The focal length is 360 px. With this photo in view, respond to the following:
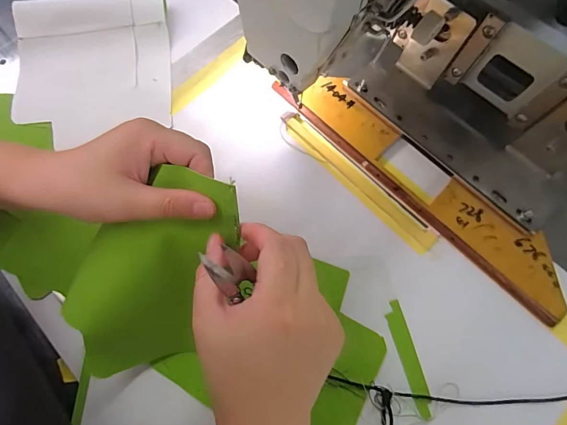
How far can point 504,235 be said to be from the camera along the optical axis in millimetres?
353

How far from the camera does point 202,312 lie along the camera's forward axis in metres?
0.21

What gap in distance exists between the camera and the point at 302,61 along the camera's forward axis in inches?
10.34

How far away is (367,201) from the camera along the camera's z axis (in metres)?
0.36

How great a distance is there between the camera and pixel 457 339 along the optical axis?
0.33 metres

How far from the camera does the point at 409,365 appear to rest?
319 millimetres

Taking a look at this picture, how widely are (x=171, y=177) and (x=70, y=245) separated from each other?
0.18 m

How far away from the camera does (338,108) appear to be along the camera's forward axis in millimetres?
387

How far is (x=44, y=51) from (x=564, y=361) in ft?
1.94

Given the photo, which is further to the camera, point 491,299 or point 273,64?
point 491,299

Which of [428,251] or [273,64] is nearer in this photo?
[273,64]

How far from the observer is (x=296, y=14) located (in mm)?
226

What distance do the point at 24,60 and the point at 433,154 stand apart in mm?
454

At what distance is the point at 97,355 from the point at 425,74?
398mm

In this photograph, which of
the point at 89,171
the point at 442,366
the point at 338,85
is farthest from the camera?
the point at 338,85

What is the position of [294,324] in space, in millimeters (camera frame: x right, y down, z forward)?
(4, 55, 183)

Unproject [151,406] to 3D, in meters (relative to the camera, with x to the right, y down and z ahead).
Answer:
(-0.109, 0.158, 0.296)

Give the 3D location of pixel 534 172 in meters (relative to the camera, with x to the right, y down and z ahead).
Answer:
(0.235, -0.039, 0.369)

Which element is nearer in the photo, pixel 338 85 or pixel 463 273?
pixel 463 273

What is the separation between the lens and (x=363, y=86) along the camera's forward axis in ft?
1.25

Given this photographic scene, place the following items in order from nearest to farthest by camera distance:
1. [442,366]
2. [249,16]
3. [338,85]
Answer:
1. [249,16]
2. [442,366]
3. [338,85]

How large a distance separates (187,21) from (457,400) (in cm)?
46.8

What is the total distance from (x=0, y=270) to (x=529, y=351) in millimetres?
472
